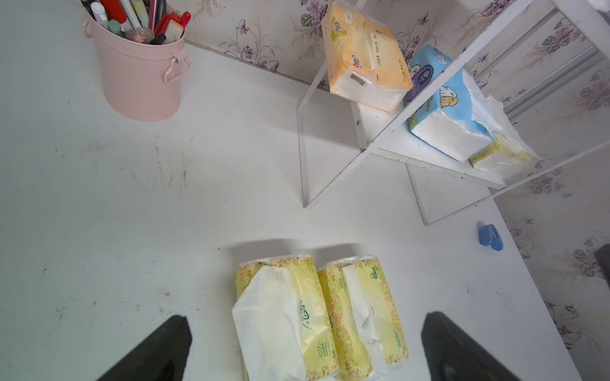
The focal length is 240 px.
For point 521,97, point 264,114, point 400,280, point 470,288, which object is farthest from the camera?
point 521,97

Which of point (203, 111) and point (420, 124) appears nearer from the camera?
point (420, 124)

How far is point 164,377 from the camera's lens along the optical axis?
83mm

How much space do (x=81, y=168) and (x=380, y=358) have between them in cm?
40.3

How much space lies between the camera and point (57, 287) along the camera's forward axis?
9.30 inches

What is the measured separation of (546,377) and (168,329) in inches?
28.15

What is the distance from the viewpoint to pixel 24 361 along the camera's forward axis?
8.22 inches

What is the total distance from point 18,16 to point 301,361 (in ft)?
1.784

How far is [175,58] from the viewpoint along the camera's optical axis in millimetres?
289

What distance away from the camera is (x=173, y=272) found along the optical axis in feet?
0.925

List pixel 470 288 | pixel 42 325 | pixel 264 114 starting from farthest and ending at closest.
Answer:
1. pixel 470 288
2. pixel 264 114
3. pixel 42 325

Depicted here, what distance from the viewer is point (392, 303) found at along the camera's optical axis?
338 mm

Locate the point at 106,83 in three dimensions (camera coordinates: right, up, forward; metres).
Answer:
(-0.247, 0.125, 0.307)

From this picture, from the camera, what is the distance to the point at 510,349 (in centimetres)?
46.9

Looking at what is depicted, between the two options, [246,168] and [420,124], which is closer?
[420,124]

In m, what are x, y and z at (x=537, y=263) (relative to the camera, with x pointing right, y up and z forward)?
(0.644, -0.190, 0.671)

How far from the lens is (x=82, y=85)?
32.8cm

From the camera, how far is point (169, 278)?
0.911 feet

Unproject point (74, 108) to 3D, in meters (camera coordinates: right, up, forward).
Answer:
(-0.290, 0.097, 0.311)

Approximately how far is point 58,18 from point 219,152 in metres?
0.289

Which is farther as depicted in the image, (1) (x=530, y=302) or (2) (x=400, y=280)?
(1) (x=530, y=302)

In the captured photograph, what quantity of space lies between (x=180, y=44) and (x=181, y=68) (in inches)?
1.33

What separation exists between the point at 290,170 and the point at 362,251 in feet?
0.577
